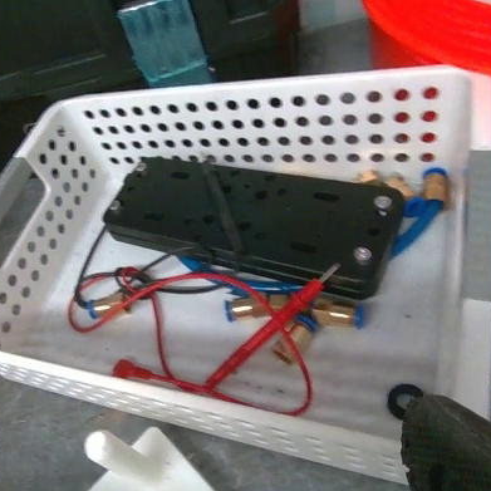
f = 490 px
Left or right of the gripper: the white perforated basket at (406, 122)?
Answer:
From what I can see, right.
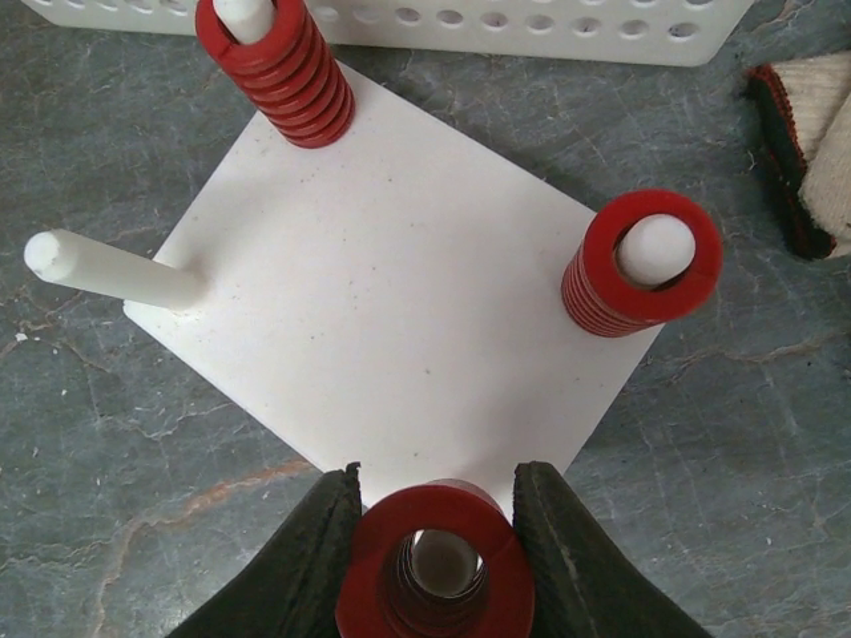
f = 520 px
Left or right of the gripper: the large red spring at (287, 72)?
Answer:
From what I can see, left.
